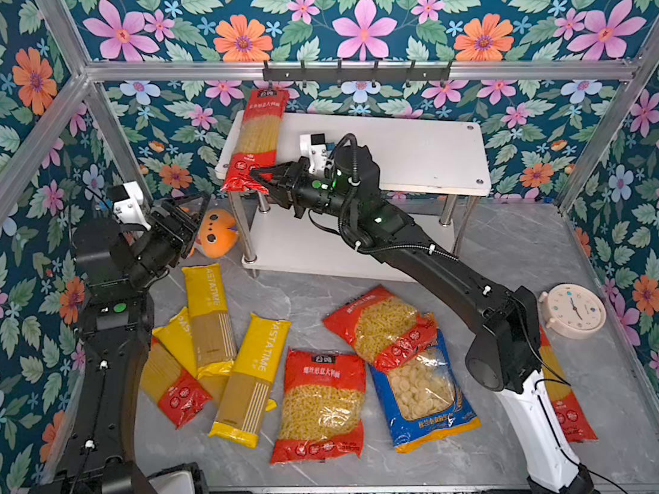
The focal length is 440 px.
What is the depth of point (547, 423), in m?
0.624
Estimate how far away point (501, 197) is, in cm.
125.8
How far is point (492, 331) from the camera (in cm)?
54.1
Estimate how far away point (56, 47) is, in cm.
89.0
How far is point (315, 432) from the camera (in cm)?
81.9
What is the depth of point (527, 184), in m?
1.223
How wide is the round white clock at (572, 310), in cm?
14.0
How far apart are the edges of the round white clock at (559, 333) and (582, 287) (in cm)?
13.6
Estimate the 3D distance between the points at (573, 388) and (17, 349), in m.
1.061
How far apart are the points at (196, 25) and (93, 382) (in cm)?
72.1
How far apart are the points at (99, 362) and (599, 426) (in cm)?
88.9
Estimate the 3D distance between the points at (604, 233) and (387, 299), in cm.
59.7
